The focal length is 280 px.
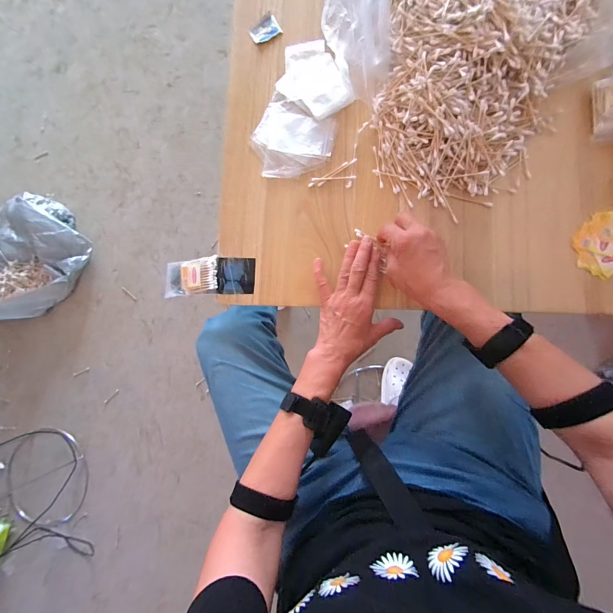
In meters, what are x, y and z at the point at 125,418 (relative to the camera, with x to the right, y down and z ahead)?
(-0.665, 0.414, 1.052)

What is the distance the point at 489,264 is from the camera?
40.6cm

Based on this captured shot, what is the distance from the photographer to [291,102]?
48.1 cm

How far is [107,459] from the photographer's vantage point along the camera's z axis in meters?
1.067

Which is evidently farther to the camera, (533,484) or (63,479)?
(63,479)

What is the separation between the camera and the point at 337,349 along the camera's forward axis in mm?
381

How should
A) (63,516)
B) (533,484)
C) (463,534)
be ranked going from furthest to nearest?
1. (63,516)
2. (533,484)
3. (463,534)

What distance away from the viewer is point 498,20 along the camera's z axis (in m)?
0.367

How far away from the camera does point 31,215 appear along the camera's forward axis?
1.077 m

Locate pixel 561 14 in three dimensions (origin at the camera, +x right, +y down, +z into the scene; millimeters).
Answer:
(345, -395, 381)

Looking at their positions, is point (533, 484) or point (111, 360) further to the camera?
point (111, 360)

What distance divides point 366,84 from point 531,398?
0.454 meters

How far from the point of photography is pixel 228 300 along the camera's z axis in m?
0.477

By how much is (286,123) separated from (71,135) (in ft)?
3.993

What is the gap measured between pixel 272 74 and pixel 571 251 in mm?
551

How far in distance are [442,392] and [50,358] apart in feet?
4.572

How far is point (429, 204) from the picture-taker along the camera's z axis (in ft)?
1.395

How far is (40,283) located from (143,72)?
37.22 inches

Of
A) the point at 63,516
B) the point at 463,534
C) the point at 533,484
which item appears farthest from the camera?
the point at 63,516

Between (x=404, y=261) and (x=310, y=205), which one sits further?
(x=310, y=205)

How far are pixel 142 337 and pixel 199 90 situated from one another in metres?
0.971

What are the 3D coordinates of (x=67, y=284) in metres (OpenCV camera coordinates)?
(-0.896, -0.081, 1.077)

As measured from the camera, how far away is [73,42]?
3.942 feet
